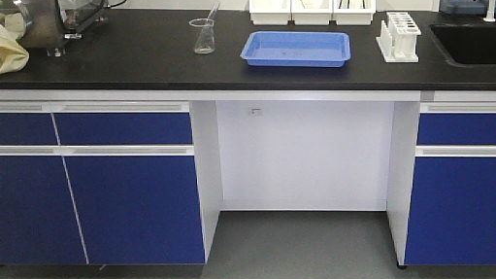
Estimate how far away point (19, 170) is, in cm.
147.8
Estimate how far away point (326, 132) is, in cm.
180.7
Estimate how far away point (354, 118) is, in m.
1.767
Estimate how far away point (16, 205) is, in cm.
152.3
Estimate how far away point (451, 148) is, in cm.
143.3
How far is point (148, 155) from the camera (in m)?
1.467
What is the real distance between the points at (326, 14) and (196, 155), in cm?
71.0
